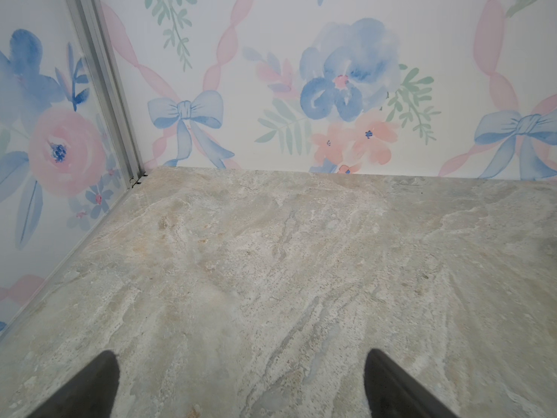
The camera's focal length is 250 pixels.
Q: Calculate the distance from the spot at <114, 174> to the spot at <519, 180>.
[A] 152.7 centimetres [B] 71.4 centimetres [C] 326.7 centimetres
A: [B]
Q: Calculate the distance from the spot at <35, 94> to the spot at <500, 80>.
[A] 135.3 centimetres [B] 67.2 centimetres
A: [B]
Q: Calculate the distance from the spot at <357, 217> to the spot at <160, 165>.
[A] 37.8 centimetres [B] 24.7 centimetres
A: [A]
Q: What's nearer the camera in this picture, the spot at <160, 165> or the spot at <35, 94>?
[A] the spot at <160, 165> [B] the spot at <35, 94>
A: [B]
